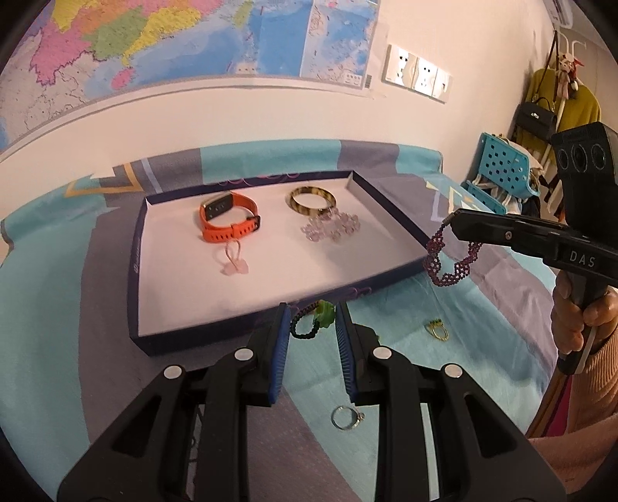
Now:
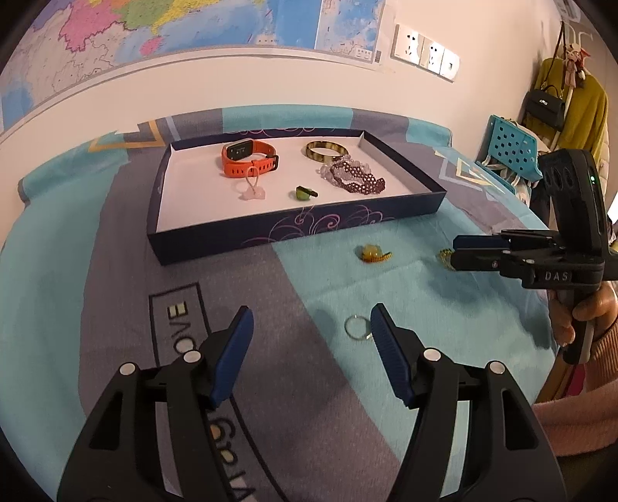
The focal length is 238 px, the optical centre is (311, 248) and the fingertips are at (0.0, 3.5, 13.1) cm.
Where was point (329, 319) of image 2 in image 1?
[316, 411]
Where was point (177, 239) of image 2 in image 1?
[160, 340]
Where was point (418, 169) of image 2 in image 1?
[409, 219]
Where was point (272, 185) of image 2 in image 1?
[254, 253]
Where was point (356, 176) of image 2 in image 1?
[343, 235]
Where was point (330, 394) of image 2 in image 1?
[320, 478]
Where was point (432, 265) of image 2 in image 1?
[420, 338]
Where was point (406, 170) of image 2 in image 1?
[396, 219]
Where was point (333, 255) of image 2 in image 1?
[319, 343]
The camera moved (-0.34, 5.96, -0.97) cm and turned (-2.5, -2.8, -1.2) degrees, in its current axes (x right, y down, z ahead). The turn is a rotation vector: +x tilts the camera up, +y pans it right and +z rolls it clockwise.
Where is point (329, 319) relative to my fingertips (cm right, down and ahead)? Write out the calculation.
Same point in image 1: (316, 411)
Lens distortion: too large to triangulate
Estimated depth ≈ 14.8 cm
Right of the camera = (x − centre x) × depth / focal length = (329 − 311) × 14.8 / 238 = 1.1 cm
Down from the camera = (y − centre y) × depth / focal length = (319 − 248) × 14.8 / 238 = 4.4 cm
Offset = (right, down, depth) − fingertips = (1.1, 4.4, 14.8) − (0.0, 3.5, 13.1) = (1.1, 0.9, 1.7) cm
Would closing now pinch that exact spot? maybe
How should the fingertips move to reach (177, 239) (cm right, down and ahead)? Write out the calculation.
Same point in image 1: (160, 340)
Lens distortion: too large to triangulate
Estimated depth ≈ 14.4 cm
Right of the camera ≈ -9.1 cm
Down from the camera ≈ -0.6 cm
Offset = (right, down, depth) − fingertips = (-9.1, -0.6, 14.4) − (0.0, 3.5, 13.1) = (-9.1, -4.1, 1.3) cm
Would closing now pinch that exact spot? no
